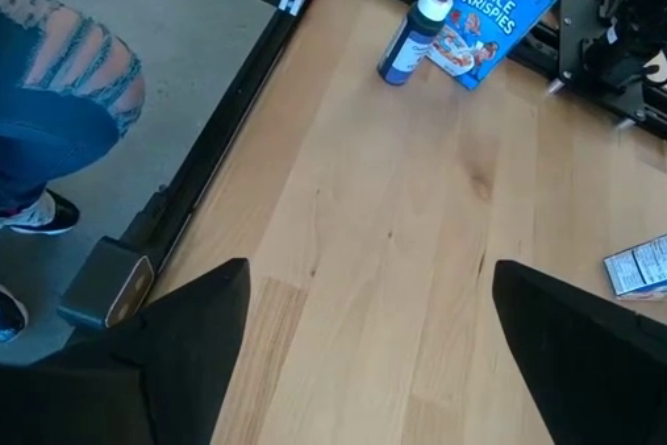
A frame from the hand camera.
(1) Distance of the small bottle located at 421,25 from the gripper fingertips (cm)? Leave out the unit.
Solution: 32.4
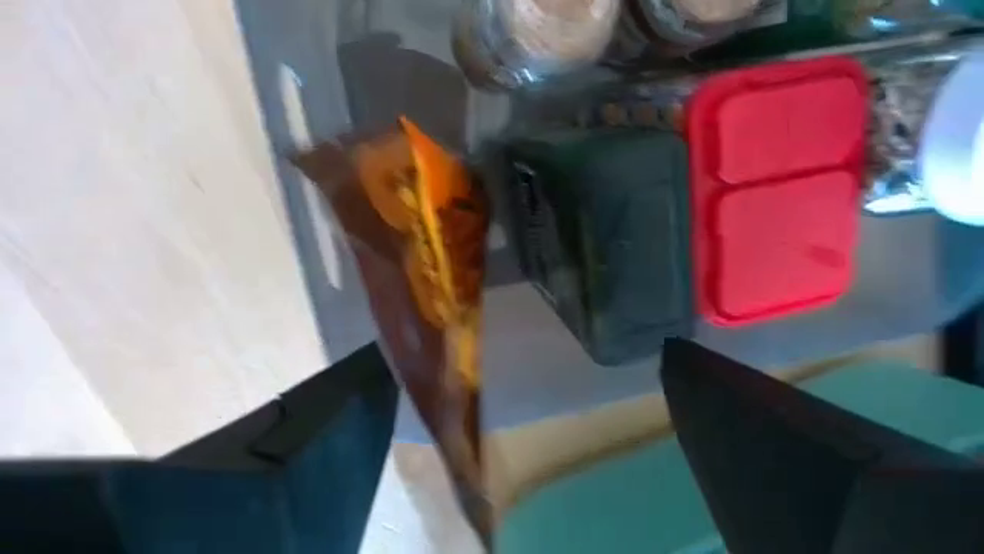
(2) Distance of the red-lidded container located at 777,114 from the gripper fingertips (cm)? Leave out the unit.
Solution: 8.1
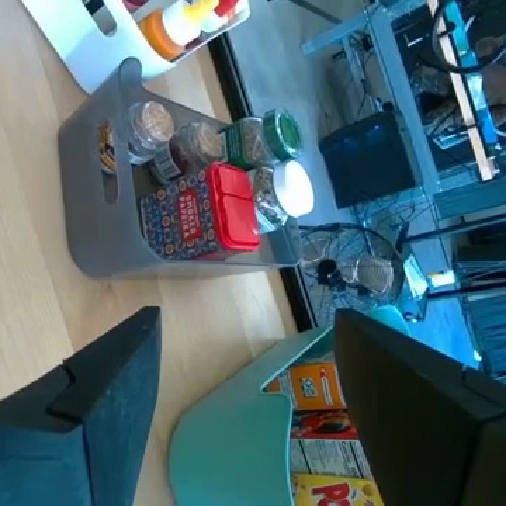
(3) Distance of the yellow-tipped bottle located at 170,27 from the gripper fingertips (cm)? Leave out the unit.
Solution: 28.9
